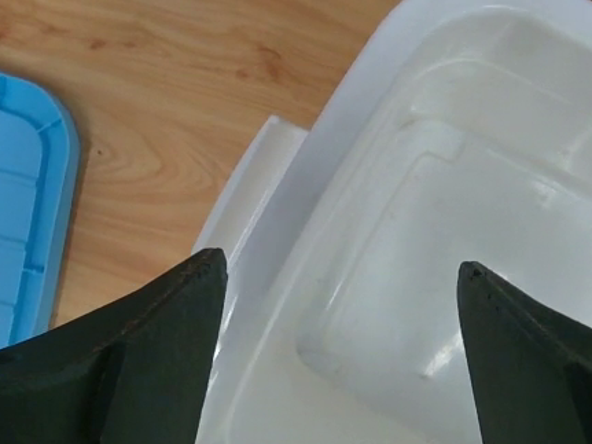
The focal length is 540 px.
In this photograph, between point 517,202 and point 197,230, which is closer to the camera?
point 517,202

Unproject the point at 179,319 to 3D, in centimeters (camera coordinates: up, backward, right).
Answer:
(-2.0, -11.3, -2.4)

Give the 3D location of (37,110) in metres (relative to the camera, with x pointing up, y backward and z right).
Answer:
(0.071, -0.354, -0.165)

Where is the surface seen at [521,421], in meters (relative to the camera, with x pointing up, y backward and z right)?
(-0.036, -0.093, 0.040)

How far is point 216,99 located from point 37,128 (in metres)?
0.116

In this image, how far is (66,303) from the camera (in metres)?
0.369

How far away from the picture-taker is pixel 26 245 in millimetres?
361

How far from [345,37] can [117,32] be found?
148mm

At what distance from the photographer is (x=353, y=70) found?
16.4 cm

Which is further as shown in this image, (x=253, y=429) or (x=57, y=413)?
(x=253, y=429)

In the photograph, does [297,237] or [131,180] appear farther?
[131,180]

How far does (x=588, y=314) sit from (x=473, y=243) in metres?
0.088

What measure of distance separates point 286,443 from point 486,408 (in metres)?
0.269

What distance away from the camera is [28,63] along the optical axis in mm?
360

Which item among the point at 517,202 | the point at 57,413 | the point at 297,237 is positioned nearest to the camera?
the point at 57,413

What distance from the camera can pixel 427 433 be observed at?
34.8 centimetres

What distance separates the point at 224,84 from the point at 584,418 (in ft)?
1.024

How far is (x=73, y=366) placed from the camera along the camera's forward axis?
74 millimetres

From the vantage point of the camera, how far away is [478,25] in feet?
0.548

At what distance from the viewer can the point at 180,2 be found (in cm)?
34.6

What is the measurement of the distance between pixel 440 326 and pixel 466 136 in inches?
4.84

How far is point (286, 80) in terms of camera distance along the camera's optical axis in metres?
0.343

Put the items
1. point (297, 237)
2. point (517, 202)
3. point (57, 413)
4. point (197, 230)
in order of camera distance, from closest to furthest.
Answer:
point (57, 413) < point (297, 237) < point (517, 202) < point (197, 230)
